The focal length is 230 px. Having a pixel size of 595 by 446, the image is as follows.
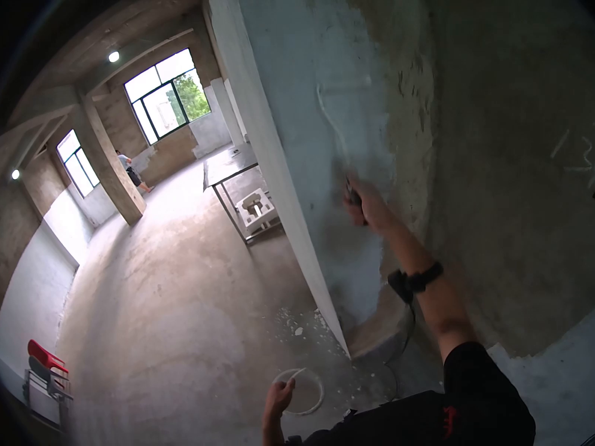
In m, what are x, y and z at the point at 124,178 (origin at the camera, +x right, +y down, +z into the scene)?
(-3.718, -0.991, 3.783)

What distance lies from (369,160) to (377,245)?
0.284 metres

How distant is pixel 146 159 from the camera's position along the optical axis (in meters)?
5.578

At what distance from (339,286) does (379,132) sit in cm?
47.8

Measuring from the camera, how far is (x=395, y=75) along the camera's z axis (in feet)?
1.271

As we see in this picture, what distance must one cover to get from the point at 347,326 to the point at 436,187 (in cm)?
70.1

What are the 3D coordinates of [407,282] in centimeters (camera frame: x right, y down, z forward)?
(21.2, 11.5, 39.4)

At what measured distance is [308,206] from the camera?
49.6 cm

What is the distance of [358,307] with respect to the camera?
0.855m

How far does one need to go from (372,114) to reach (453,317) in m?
0.434

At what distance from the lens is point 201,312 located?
1968 millimetres

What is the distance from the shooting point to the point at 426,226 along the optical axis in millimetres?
754

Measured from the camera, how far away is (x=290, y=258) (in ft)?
7.103

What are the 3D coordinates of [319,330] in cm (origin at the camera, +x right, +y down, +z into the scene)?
(15.8, 82.5, 161.5)

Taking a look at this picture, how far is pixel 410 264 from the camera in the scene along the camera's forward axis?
1.251ft

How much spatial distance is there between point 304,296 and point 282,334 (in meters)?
0.395

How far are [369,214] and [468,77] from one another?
44.2 cm

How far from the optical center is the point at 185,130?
561.4cm
